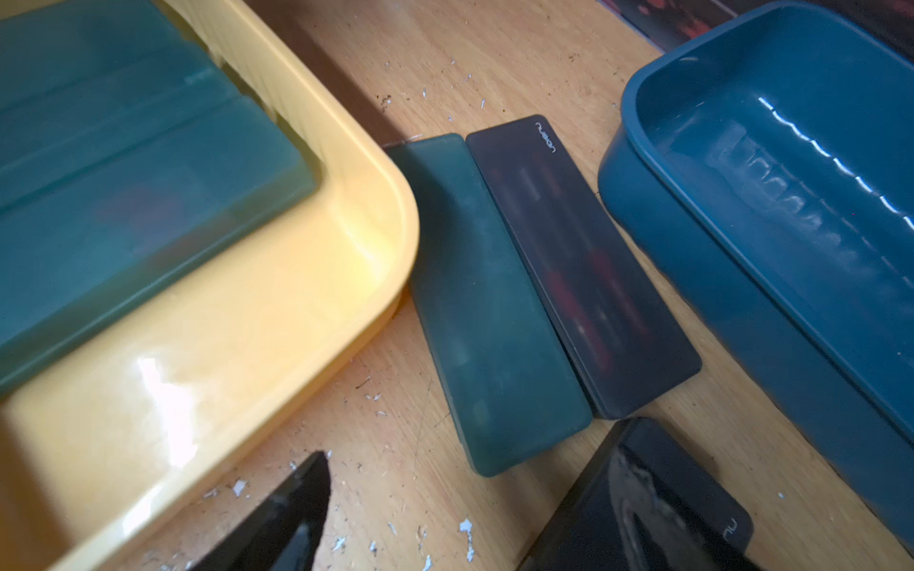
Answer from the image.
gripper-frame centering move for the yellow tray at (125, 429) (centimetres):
left by 17.8, down by 4.8
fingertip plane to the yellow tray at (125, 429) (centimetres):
5.2
